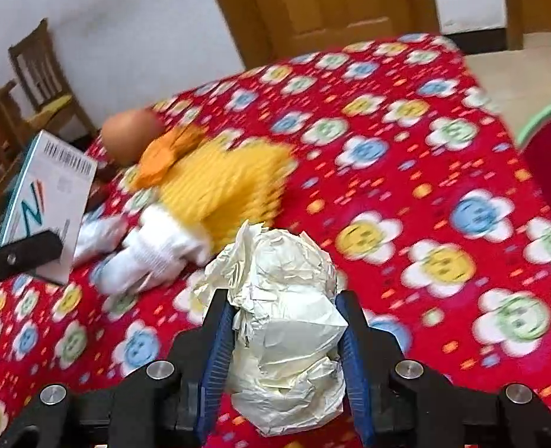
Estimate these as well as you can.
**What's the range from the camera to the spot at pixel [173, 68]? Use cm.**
about 173.2 cm

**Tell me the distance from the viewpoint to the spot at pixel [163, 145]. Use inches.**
about 10.6 in

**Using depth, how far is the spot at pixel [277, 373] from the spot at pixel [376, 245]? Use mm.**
about 134 mm

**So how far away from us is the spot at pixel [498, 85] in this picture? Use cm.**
about 123.1 cm

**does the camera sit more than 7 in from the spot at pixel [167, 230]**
yep

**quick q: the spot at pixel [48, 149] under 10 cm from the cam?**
nope

